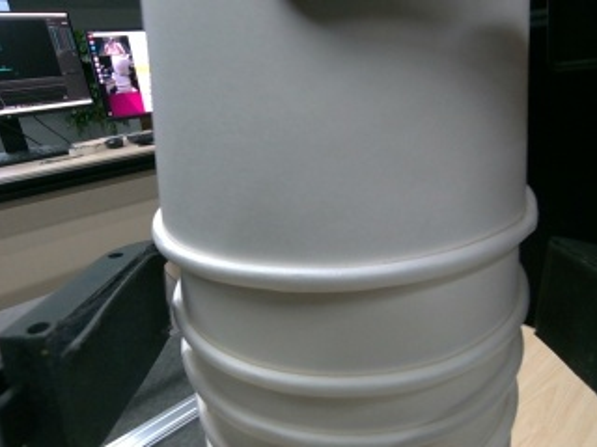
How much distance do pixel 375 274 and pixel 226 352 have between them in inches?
1.09

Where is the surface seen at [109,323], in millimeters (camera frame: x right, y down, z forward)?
(-33, 17, 73)

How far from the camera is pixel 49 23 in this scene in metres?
1.577

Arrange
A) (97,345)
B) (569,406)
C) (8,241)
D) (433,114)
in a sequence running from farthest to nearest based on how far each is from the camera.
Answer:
(8,241) > (569,406) > (97,345) > (433,114)

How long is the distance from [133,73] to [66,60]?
28.1 centimetres

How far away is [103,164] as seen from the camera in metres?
1.017

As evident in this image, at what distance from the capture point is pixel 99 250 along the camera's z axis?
1.393 meters

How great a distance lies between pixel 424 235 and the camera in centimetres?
5.1

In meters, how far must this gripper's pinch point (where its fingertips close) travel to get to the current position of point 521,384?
0.382

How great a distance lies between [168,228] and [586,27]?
0.454 ft

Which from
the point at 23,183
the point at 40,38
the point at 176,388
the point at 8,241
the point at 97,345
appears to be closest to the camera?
the point at 97,345

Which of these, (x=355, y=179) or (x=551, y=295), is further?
(x=551, y=295)

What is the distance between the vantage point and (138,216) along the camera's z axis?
1.428 metres

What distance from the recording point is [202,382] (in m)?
0.069

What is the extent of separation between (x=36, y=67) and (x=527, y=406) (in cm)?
188.2

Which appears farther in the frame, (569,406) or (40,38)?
(40,38)

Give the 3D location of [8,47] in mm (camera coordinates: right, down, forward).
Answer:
(-1059, -646, 1534)

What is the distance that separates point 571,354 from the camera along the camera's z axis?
7.9 cm

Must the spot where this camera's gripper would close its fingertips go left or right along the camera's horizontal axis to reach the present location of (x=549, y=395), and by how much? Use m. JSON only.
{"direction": "right", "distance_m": 0.227}

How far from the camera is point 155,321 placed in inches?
3.56

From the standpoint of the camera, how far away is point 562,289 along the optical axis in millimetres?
80

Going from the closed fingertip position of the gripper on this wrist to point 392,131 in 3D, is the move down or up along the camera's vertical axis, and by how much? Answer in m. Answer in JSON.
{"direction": "up", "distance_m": 0.018}

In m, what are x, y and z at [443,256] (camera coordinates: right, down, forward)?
(0.019, 0.004, 0.052)

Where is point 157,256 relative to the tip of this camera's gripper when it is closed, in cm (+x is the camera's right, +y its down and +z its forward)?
(-4.6, 0.0, -2.3)

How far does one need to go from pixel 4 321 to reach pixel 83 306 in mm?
1507

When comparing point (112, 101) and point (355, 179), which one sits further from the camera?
point (112, 101)

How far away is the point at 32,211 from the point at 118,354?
1403mm
